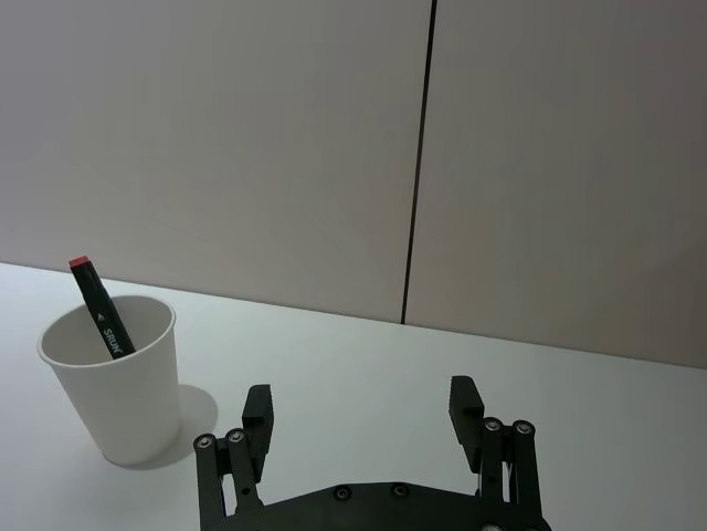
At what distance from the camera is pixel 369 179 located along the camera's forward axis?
1.456 feet

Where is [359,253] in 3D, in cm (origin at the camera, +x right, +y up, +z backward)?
(0.9, 1.4, -48.9)

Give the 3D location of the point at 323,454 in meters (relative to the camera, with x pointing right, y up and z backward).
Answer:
(-0.023, -0.158, -0.364)

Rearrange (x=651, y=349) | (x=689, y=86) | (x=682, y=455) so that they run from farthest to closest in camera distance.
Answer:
1. (x=651, y=349)
2. (x=682, y=455)
3. (x=689, y=86)

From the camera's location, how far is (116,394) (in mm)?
295

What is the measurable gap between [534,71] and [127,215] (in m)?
0.473

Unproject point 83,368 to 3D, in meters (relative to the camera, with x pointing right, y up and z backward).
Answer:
(-0.171, -0.066, -0.276)

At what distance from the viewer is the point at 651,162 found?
37.5 cm

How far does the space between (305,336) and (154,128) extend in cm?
28.1

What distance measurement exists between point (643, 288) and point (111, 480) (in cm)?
51.2

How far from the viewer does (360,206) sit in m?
0.461

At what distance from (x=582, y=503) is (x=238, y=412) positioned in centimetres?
29.5

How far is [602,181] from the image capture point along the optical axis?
0.393m

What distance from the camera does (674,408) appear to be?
0.418m

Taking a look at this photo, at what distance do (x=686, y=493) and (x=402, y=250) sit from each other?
318 millimetres

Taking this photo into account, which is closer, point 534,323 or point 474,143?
point 474,143

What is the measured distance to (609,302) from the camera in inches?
17.69

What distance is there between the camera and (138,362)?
291mm

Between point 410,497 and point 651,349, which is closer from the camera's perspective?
point 410,497

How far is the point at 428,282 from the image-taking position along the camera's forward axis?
48.7 cm

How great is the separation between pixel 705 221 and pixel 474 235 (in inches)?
7.94

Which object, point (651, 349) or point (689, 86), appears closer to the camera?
point (689, 86)

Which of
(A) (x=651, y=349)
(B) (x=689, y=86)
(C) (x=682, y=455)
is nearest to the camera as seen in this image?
(B) (x=689, y=86)
